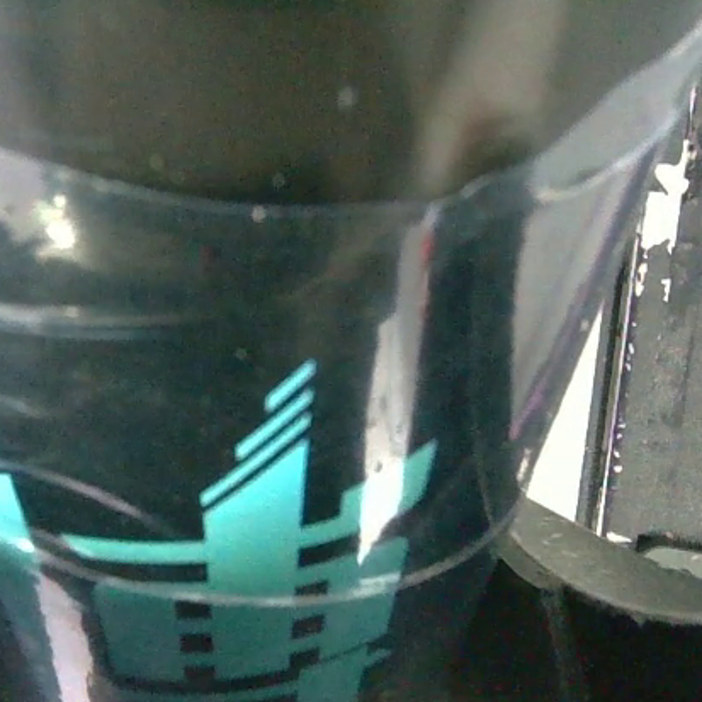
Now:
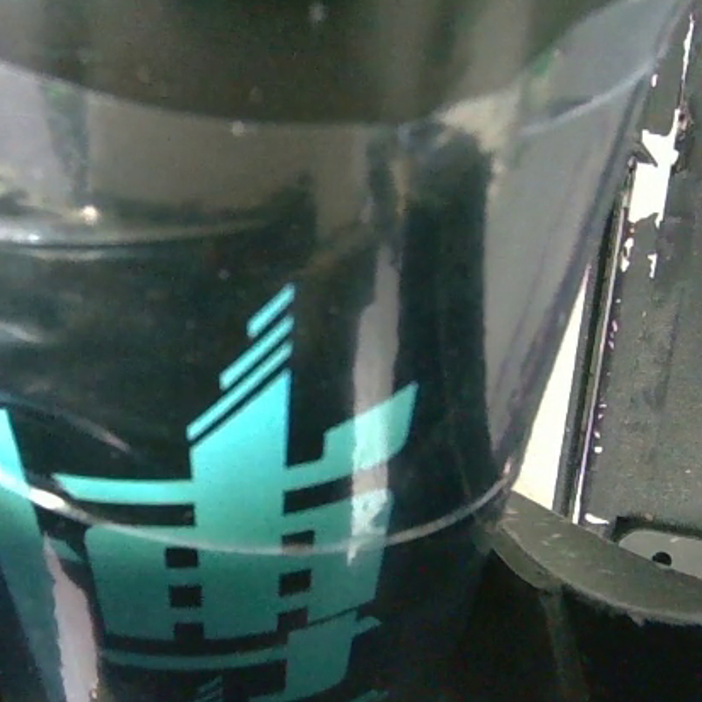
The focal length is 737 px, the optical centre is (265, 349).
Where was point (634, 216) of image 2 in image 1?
[647, 243]
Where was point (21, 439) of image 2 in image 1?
moved
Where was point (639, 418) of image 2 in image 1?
[658, 438]
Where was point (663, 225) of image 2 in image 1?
[676, 251]
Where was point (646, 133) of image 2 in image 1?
[657, 163]
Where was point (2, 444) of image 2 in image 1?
moved
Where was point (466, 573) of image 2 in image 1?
on the gripper
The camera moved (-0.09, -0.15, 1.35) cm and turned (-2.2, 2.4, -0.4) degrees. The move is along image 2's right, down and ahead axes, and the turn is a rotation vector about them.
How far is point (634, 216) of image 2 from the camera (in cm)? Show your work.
In image 1: (647, 243)
Lens distortion: small
With the camera's turn undone = (647, 243) rotated by (2.2, -2.4, 0.4) degrees = (612, 219)
Shift in x = 612 - 634 = -22 px
Pixels from centre = 612 - 265 = 347 px
Depth = (focal length · move right - pixels from centre · move ahead) / shift = (737 · (-0.09) - 347 · 1.35) / (-22) = (-66.33 - 468.45) / (-22) = -534.78 / (-22) = 24.3 cm
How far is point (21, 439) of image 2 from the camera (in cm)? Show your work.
In image 1: it moved, so can't triangulate
Depth by eye ≈ 6.1 cm
